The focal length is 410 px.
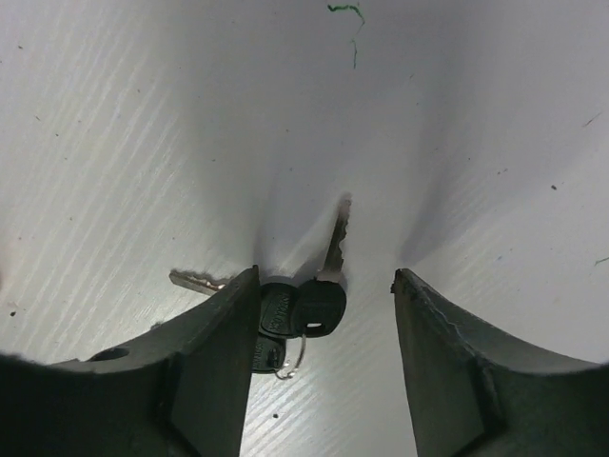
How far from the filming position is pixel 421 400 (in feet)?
0.34

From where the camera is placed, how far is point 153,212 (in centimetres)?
14.4

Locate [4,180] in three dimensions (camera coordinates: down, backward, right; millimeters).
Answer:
(-16, -139, -97)

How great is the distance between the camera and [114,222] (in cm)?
14.6

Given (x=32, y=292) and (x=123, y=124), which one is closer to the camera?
(x=123, y=124)

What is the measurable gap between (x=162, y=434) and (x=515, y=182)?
0.424 feet

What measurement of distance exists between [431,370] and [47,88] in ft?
0.43

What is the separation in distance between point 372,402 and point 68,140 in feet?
0.53

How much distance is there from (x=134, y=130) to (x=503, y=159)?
0.12 metres

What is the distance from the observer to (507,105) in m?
0.13

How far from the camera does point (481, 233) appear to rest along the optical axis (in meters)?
0.15

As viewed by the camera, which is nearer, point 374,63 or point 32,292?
point 374,63

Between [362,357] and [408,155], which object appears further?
[362,357]

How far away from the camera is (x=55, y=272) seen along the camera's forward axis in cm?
15.6

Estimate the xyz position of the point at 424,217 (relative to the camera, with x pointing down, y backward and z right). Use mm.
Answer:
(-4, -145, 43)

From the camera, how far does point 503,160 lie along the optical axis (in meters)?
0.14

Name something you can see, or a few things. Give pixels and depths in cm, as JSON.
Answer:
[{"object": "keys", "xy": [297, 314], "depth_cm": 15.6}]

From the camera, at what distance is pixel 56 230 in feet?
0.48
